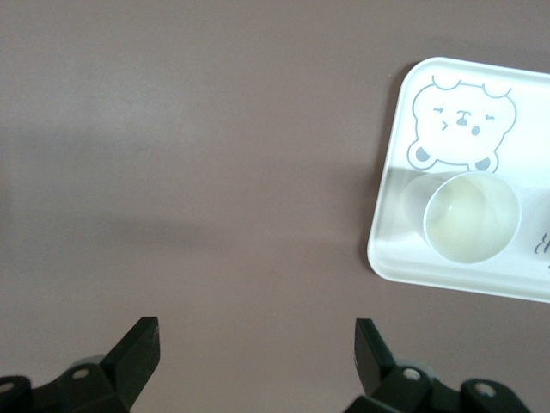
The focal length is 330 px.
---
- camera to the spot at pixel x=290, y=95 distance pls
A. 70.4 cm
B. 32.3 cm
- B.
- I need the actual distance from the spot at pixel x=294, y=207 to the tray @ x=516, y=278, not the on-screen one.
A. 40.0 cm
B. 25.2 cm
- B.
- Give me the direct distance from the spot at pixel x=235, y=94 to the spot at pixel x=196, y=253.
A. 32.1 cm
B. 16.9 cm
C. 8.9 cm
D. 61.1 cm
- B.
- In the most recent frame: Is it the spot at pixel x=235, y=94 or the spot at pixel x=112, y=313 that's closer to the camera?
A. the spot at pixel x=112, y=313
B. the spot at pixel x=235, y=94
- B.
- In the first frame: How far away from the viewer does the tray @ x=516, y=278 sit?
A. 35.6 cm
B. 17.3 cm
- A.
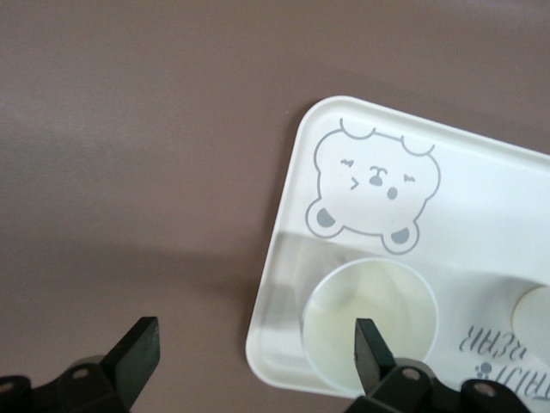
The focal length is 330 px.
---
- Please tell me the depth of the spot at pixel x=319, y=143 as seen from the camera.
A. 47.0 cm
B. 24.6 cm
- B.
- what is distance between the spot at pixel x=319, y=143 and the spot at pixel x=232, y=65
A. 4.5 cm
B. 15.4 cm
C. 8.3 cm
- C.
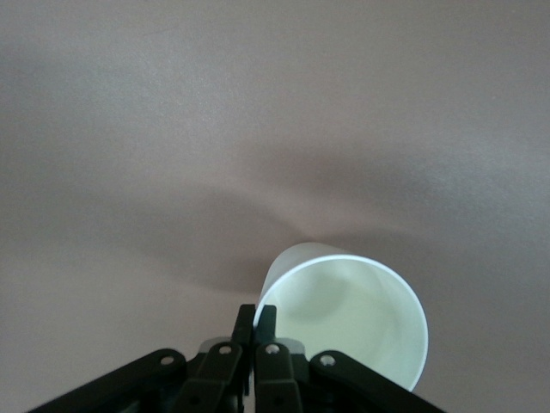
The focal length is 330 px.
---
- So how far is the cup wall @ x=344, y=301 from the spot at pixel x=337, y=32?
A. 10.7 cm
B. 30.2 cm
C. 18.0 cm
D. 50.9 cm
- C.
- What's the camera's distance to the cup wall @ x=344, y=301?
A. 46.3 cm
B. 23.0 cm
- B.
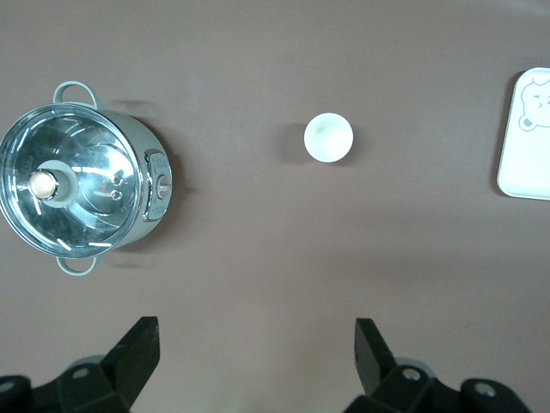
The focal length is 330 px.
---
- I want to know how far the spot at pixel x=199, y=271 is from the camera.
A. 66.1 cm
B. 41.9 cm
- A.
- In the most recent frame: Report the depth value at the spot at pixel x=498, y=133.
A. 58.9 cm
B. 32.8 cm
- A.
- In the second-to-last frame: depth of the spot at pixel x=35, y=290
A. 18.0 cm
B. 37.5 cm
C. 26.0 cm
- C.
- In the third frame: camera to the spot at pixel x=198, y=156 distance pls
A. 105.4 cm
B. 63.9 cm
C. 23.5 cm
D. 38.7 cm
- C.
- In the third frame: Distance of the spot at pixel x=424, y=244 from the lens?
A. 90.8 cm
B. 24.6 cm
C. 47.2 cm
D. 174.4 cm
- B.
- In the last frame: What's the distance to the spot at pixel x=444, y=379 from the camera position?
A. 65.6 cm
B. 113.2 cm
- A.
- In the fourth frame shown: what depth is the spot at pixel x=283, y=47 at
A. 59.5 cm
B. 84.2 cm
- A.
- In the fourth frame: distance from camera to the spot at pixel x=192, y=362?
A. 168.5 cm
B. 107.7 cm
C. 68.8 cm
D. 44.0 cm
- C.
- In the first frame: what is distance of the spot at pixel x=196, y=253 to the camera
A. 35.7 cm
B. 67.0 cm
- A.
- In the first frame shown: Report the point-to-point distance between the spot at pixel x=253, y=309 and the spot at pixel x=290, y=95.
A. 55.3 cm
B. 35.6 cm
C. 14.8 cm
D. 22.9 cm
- D.
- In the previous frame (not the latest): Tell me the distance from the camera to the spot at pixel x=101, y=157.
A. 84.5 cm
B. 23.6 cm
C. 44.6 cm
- B.
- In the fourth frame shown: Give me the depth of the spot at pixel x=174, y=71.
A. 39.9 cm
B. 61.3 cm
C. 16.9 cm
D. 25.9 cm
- B.
